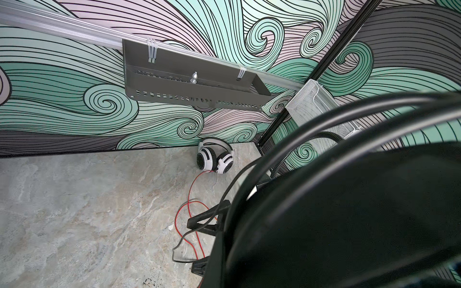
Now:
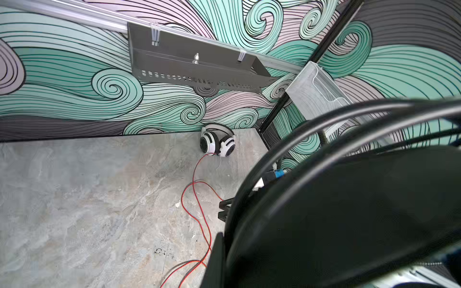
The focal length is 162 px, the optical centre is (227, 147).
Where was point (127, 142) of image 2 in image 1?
[119, 158]
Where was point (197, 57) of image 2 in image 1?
[195, 75]
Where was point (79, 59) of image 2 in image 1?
[71, 75]
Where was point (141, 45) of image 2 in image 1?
[137, 62]
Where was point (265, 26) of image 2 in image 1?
[266, 44]
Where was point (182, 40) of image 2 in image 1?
[181, 57]
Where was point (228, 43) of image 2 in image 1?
[228, 60]
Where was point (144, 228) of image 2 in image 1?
[134, 255]
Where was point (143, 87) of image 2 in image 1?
[139, 102]
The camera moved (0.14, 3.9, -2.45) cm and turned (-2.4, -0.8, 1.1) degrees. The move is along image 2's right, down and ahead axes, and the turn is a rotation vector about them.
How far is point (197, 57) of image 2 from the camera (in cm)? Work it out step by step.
Same point in image 1: (195, 75)
Lens distortion: small, but non-square pixels can throw off triangulation
Depth by eye: about 42.0 cm
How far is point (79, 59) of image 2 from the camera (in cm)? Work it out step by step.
Same point in image 1: (71, 75)
Lens distortion: small, but non-square pixels can throw off triangulation
Depth by eye: about 43.2 cm
